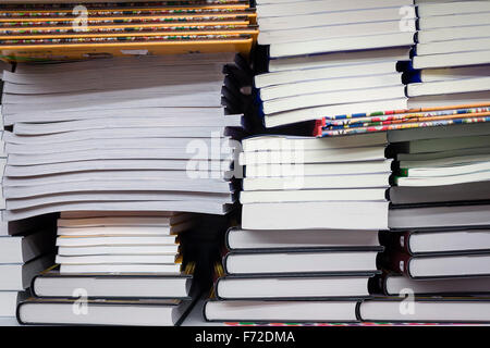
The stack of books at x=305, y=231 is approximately 20.4 centimeters in width.
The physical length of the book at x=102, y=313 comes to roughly 22.9 centimeters.
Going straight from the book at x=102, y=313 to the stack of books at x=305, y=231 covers 29.9 centimeters.
